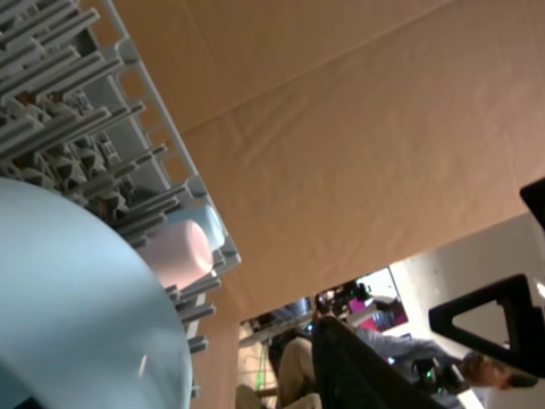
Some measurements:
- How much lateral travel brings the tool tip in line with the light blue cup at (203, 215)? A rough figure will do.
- Best guess: 0.04 metres to the left.
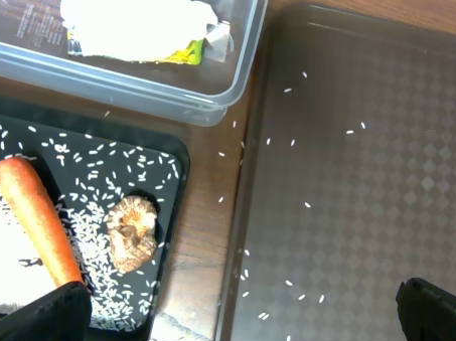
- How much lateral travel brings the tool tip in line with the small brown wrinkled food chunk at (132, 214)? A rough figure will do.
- Best guess: 0.10 metres to the left.
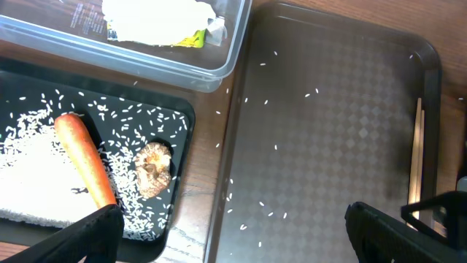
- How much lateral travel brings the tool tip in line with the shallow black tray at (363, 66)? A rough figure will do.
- Best guess: 0.19 metres to the right.
